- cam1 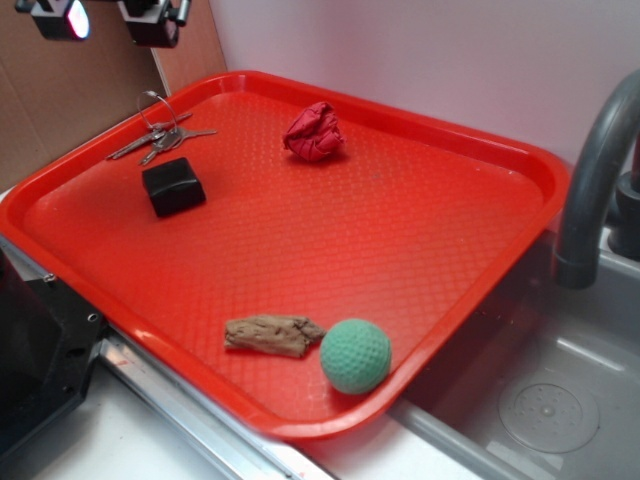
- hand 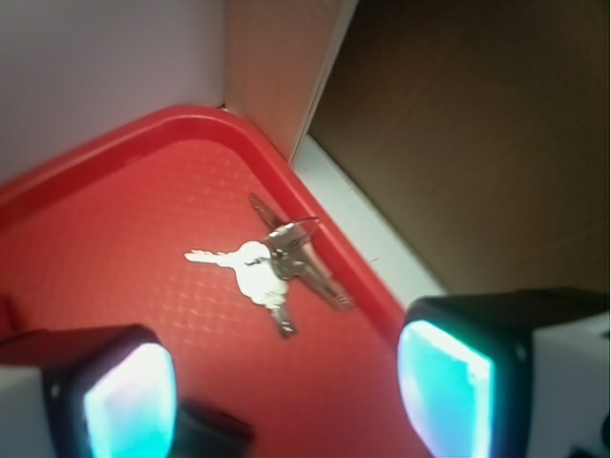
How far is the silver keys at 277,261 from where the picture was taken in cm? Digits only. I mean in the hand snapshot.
19.9
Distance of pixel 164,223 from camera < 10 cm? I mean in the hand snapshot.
No.
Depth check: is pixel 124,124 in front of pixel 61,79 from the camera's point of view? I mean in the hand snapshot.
No.
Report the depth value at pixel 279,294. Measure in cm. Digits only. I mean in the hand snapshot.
19.5
